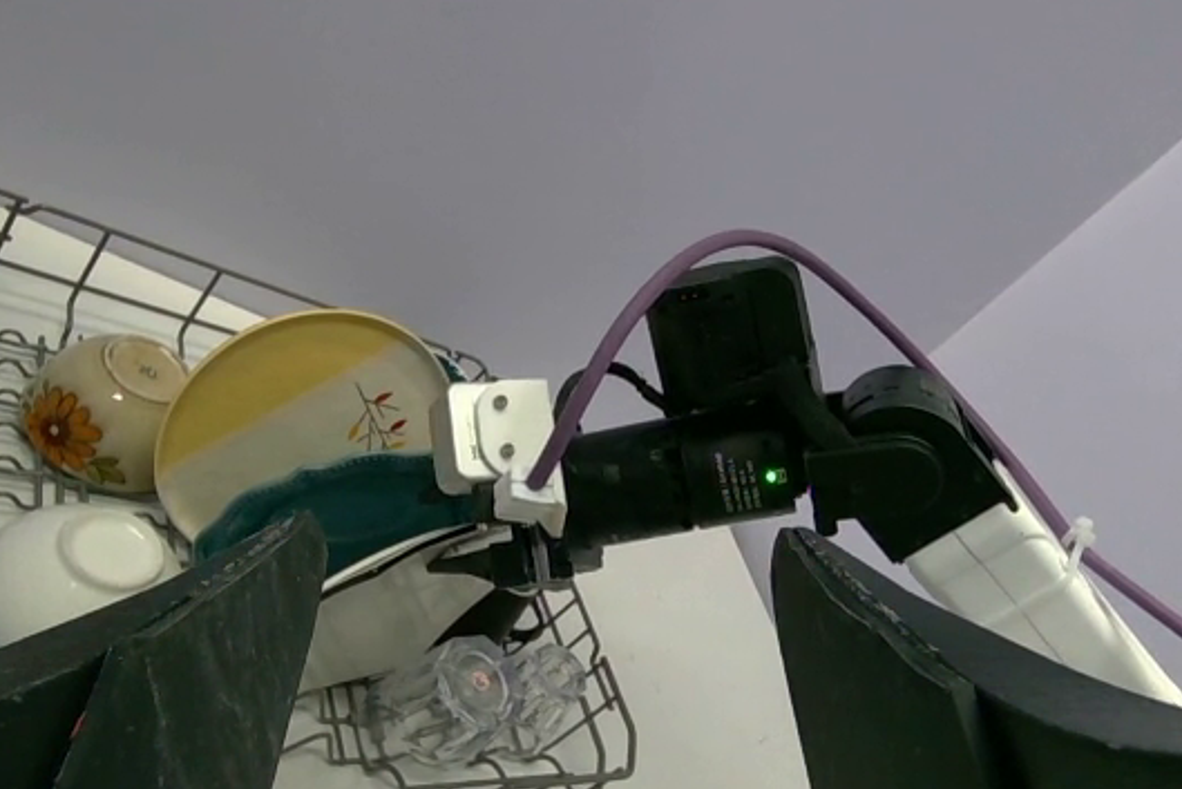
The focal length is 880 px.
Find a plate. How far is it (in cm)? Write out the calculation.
Location: (331, 385)
Edge pixels: (154, 459), (432, 353)
Size in the image = √((432 - 154)² + (459 - 353)²) = 298 px
True size ≈ 19.4 cm
Distance = focal length × true size / size in the image = 880 × 19.4 / 298 = 57.3 cm
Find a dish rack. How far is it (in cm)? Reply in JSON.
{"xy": [25, 287], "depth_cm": 66.3}
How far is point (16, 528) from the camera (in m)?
0.474
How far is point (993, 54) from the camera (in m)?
0.812
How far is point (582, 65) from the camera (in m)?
0.733
